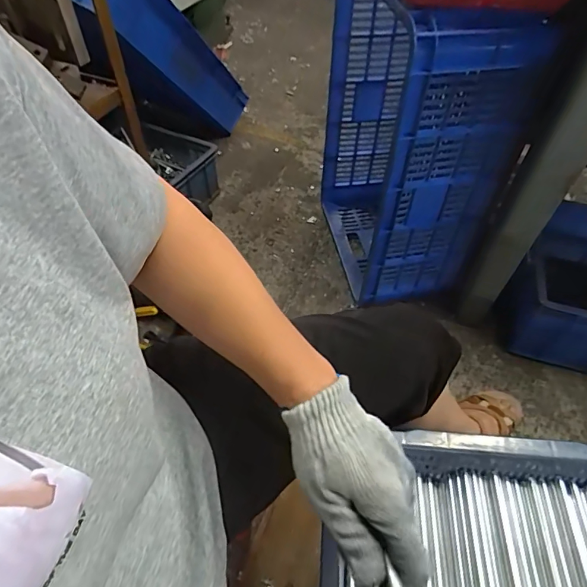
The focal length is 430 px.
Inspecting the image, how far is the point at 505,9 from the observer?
0.591m

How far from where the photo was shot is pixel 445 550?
43.7 centimetres

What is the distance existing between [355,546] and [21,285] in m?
0.243

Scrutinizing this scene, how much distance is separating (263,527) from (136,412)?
61.7 cm

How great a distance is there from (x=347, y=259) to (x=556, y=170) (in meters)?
0.531

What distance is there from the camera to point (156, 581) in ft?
0.870

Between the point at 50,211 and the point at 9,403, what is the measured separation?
86 millimetres

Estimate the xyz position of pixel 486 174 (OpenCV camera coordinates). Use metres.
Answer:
(0.352, -0.217, 0.790)

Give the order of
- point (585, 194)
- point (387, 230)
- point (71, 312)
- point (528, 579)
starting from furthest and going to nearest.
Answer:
point (585, 194)
point (387, 230)
point (528, 579)
point (71, 312)

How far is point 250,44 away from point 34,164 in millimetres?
2262

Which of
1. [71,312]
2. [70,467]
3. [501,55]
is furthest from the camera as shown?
[501,55]

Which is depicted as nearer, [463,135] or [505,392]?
[463,135]

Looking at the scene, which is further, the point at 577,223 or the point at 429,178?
the point at 577,223

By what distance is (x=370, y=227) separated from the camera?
47.65 inches

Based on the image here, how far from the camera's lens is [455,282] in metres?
1.045

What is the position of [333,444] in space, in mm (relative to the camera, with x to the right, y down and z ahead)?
(27, 101, 291)

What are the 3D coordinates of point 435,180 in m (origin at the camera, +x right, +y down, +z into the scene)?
(0.252, -0.201, 0.769)

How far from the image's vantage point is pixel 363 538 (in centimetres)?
27.5

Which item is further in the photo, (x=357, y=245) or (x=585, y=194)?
(x=585, y=194)

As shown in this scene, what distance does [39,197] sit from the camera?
193mm

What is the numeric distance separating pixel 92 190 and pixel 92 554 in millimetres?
183

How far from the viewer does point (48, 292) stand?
0.192 metres

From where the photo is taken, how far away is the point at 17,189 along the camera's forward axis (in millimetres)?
187
